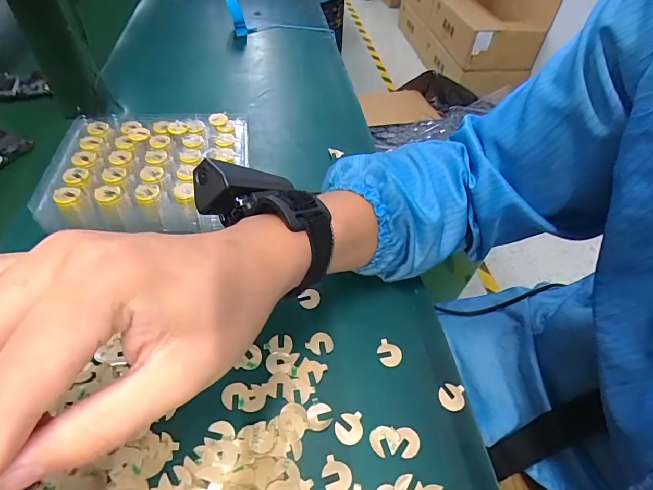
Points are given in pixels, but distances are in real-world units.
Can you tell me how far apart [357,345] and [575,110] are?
21.4 centimetres

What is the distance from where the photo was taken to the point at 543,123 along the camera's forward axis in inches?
10.49

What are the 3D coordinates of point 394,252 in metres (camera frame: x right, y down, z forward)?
(0.051, 0.005, 0.289)

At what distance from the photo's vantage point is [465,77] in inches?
80.26

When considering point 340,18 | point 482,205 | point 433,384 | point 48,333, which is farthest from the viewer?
point 340,18

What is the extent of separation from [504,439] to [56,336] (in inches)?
17.81

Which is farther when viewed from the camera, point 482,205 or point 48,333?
point 482,205

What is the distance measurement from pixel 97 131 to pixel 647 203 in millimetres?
446

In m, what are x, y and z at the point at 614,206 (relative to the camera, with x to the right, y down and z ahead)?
(0.179, -0.024, 0.240)

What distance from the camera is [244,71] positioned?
546mm

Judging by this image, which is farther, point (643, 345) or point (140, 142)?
point (140, 142)

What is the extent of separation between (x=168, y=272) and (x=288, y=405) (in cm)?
14.9

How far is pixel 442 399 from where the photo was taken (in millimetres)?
267

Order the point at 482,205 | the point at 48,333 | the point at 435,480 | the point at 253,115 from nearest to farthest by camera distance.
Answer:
the point at 48,333 → the point at 435,480 → the point at 482,205 → the point at 253,115

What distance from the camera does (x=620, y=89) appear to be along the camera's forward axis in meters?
0.22

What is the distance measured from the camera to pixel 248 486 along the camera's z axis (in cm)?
21.6

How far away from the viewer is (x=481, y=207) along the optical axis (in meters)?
0.32

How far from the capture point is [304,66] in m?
0.65

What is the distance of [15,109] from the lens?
45.1 centimetres

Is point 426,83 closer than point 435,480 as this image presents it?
No

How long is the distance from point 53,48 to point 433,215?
1.332ft

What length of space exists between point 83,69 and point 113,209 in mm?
190

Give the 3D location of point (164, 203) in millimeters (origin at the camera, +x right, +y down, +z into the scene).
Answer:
(-137, -36, 321)
